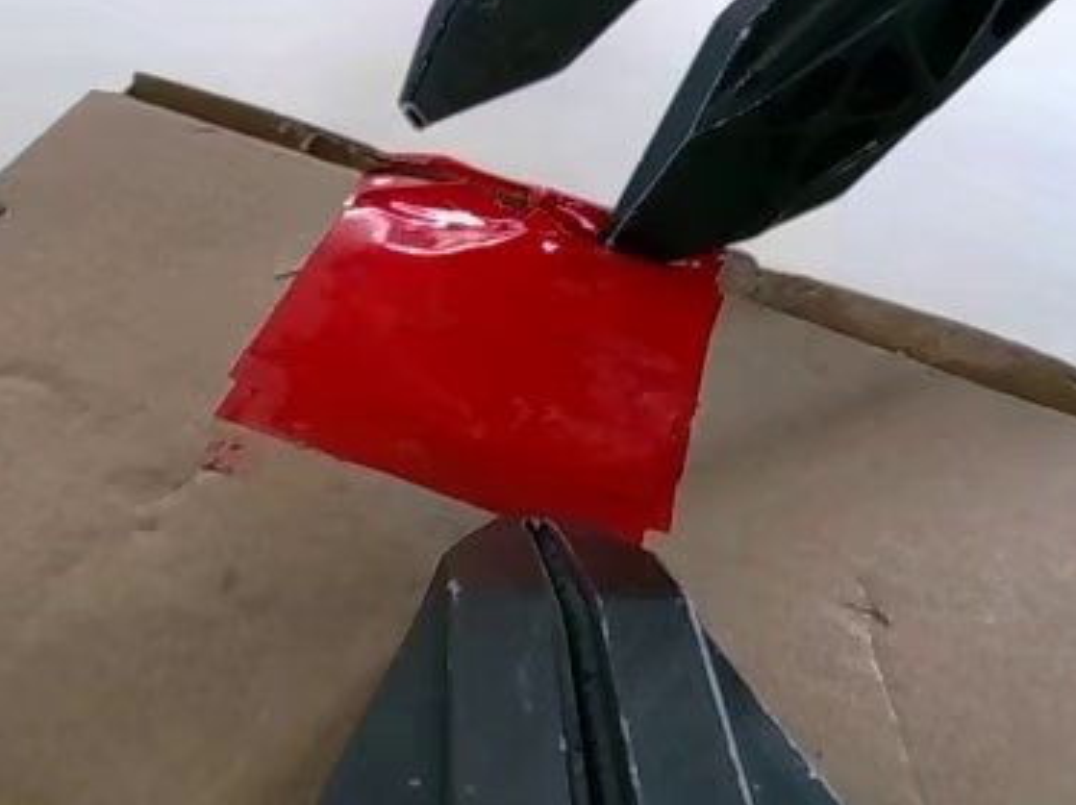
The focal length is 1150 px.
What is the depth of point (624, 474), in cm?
11.6
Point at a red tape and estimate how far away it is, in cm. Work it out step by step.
Position in the image: (462, 341)
Edge pixels: (300, 274), (692, 410)
Span in the image = √((692 − 300)² + (410 − 274)²) = 415 px
True span ≈ 4.6 cm
Distance = focal length × true span / span in the image = 1150 × 4.6 / 415 = 12.7 cm
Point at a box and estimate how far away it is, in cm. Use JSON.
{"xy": [12, 641], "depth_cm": 9.4}
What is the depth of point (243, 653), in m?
0.096
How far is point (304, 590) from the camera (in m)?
0.101
